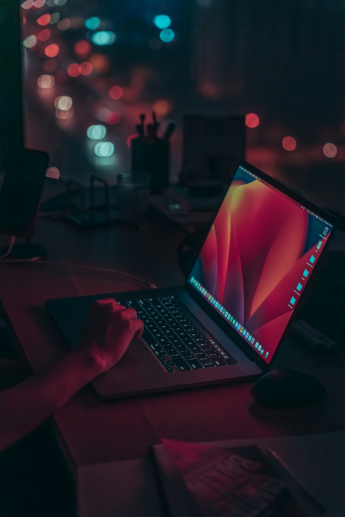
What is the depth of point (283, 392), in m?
0.721
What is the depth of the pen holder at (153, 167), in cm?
178.4
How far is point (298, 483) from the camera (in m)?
0.558
